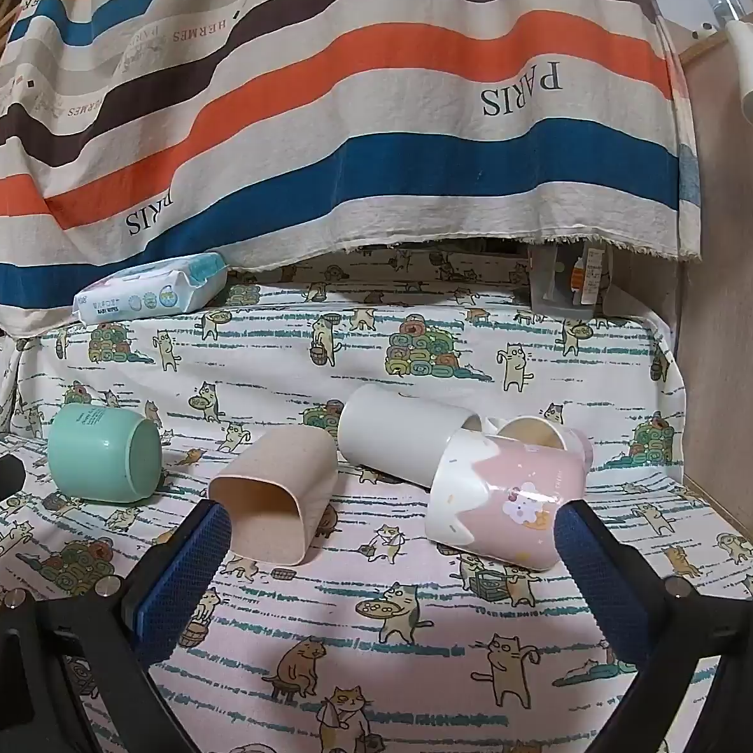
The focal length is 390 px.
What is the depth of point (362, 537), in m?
0.279
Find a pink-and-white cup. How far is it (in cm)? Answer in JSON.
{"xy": [497, 495], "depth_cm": 22.0}
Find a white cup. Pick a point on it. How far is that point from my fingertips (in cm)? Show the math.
Where the fingertips would meet: pixel (397, 497), depth ≈ 12.9 cm
White cup: pixel (391, 432), depth ≈ 33.6 cm
Ahead = object depth − fingertip depth = 33.6 − 12.9 = 20.7 cm
Right of the fingertips ≈ -0.3 cm
Down from the fingertips ≈ 0.1 cm
Straight-line distance = √(ahead² + right² + down²) = √(20.7² + (-0.3)² + 0.1²) = 20.7 cm
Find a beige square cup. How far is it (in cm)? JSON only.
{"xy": [285, 510], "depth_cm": 27.8}
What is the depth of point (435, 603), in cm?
21.1
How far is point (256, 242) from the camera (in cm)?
43.5
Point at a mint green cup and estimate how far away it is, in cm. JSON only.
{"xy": [105, 455], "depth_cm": 25.3}
